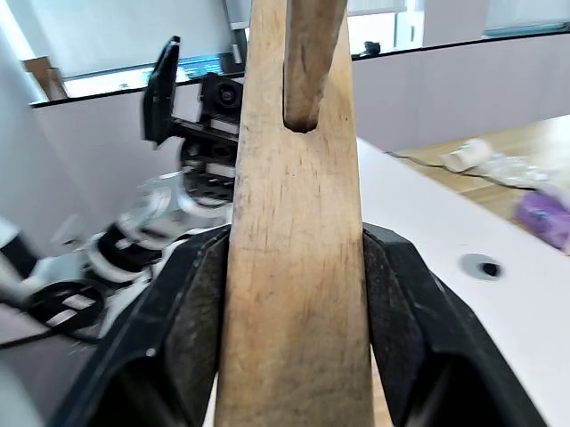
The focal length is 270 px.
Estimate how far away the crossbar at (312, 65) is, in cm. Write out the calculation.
Physical span ≈ 1.3 cm
Edge pixels: (283, 64), (330, 67)
Apparent span = √((330 − 283)² + (67 − 64)²) = 47 px
Depth = focal length × physical span / apparent span = 270 × 1.3 / 47 = 7.5 cm
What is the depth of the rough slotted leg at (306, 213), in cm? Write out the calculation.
Physical span ≈ 4.0 cm
Edge pixels: (233, 213), (361, 213)
Apparent span = 361 − 233 = 128 px
Depth = focal length × physical span / apparent span = 270 × 4.0 / 128 = 8.4 cm
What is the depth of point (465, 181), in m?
0.691
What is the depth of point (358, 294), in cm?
7.5
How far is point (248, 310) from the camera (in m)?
0.074
